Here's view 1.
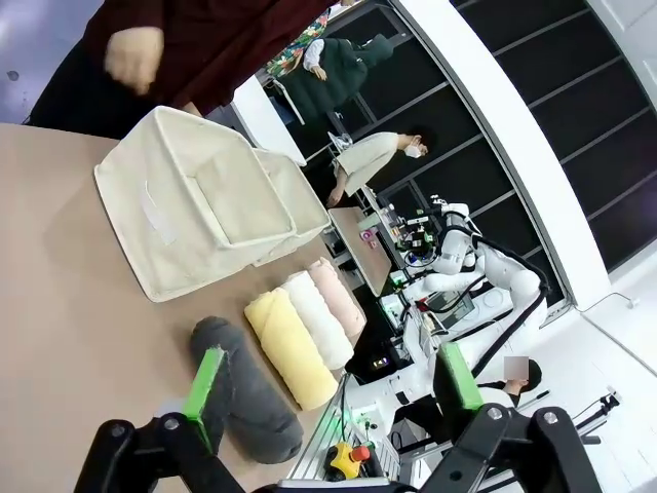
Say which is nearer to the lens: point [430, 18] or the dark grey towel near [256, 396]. The dark grey towel near [256, 396].
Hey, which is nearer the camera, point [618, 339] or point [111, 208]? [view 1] Point [111, 208].
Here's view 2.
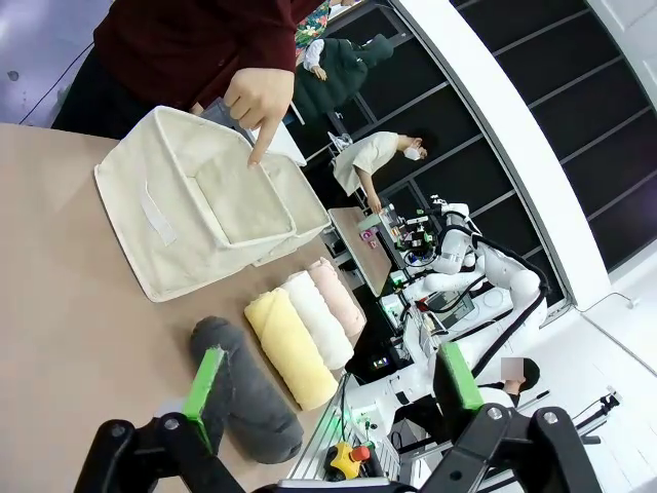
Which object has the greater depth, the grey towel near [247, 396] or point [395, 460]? Point [395, 460].
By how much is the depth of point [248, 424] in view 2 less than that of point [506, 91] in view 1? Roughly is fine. 12 ft.
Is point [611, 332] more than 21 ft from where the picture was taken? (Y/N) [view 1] N.
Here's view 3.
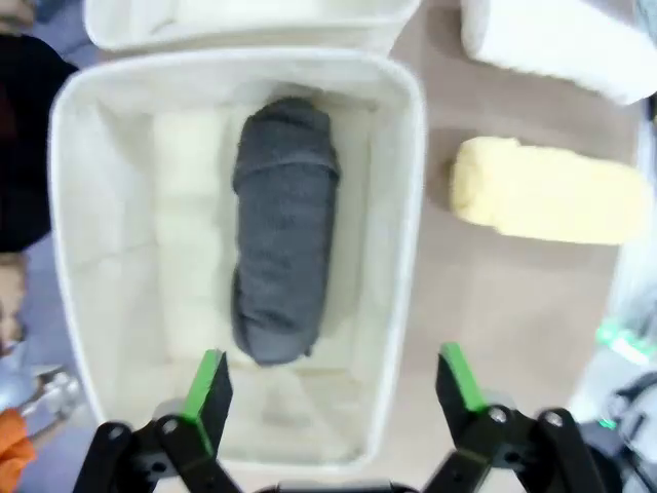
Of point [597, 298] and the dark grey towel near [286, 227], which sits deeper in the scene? Point [597, 298].
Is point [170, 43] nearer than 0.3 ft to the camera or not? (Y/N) N.
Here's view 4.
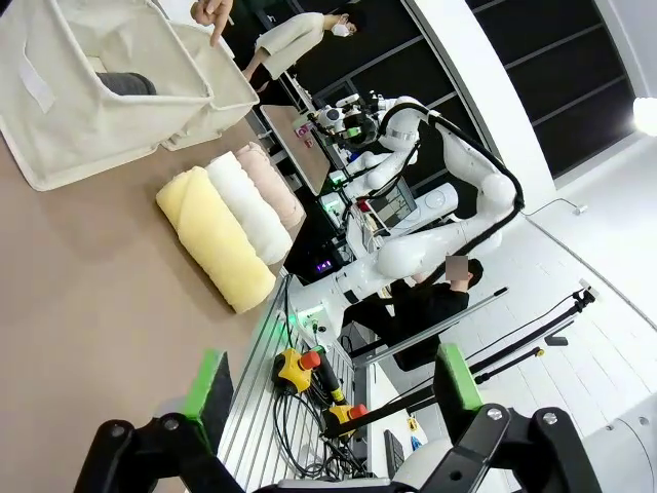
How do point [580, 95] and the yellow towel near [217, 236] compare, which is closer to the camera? The yellow towel near [217, 236].
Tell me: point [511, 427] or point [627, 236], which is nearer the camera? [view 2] Point [511, 427].
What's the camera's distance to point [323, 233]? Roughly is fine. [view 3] 1 ft.
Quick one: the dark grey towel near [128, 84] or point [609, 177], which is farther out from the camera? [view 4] Point [609, 177].
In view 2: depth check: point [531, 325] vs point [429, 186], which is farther Point [429, 186].
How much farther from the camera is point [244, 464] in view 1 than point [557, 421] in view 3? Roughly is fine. 1 ft.
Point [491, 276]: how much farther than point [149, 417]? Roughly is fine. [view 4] 11 ft.
